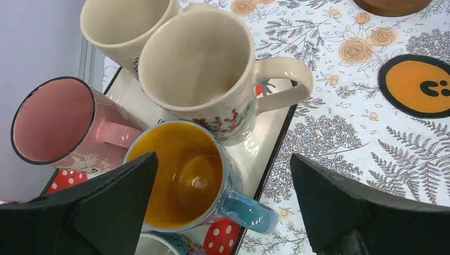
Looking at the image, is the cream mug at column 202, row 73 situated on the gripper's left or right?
left
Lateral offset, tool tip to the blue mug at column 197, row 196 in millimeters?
31 mm to the left
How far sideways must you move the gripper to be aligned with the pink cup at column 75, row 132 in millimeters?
166 mm to the left
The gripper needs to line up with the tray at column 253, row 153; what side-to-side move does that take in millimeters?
36 mm to the right
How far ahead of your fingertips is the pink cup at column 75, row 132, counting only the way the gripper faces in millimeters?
around 78 mm
